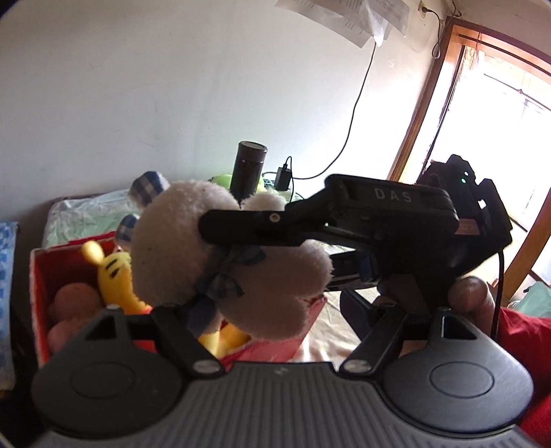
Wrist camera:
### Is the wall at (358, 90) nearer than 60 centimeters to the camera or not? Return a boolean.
False

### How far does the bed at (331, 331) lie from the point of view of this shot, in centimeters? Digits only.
40.0

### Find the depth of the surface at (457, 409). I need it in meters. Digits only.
0.037

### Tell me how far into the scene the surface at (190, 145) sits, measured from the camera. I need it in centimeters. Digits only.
63.9

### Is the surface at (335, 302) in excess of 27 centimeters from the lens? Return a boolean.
True

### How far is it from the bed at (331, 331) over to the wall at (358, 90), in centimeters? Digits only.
94.5

